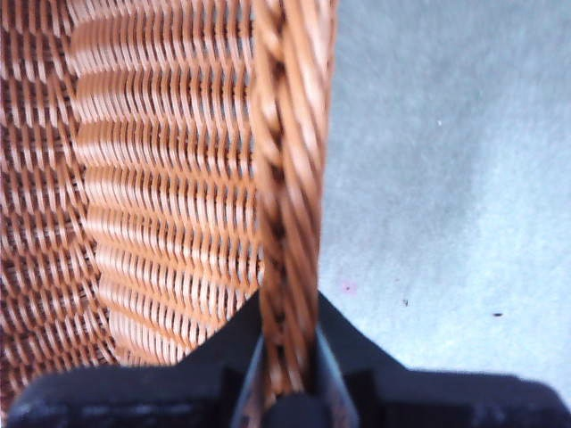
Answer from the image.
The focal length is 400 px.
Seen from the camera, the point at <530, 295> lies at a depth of 248 mm.
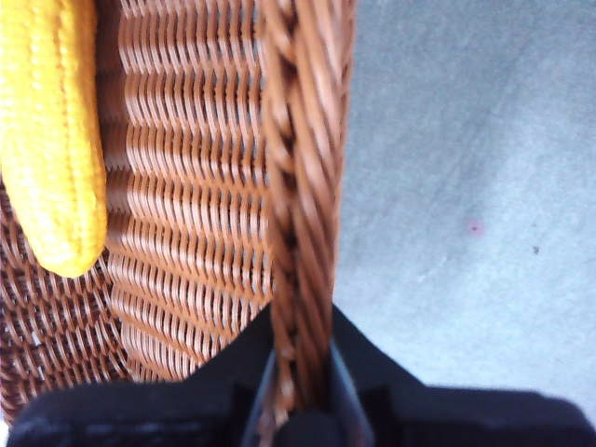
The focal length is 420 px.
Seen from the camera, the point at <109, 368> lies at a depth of 243 mm.
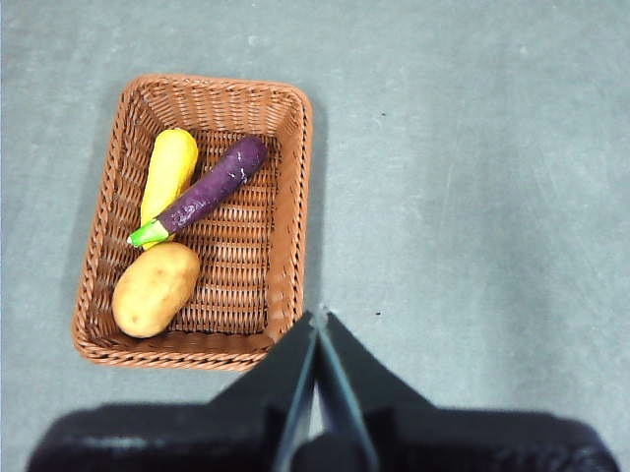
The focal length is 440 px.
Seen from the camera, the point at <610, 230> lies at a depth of 531 mm.
